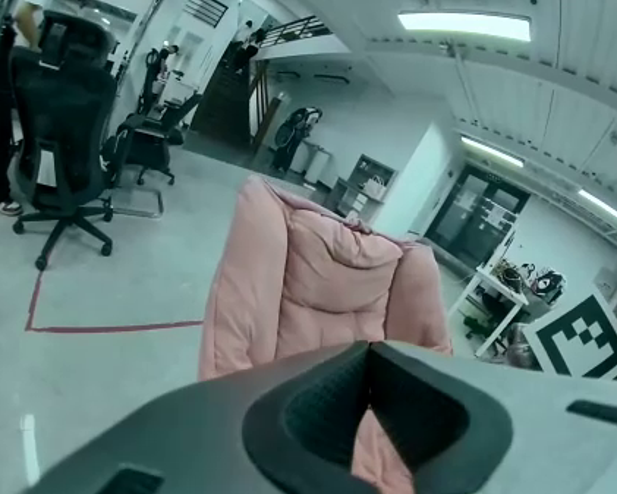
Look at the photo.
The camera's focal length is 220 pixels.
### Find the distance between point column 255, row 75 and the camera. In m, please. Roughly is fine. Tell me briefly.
4.2 meters or so.

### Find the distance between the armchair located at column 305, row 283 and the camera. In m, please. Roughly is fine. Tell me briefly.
0.5 meters or so.

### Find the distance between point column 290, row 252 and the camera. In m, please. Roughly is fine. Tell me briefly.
0.5 meters or so.

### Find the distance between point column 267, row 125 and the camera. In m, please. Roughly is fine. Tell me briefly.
4.5 meters or so.

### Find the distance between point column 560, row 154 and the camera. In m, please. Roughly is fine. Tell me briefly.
1.8 meters or so.

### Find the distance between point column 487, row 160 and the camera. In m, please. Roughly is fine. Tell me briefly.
3.6 meters or so.

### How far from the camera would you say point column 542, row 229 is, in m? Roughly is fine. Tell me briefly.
3.0 meters, roughly.

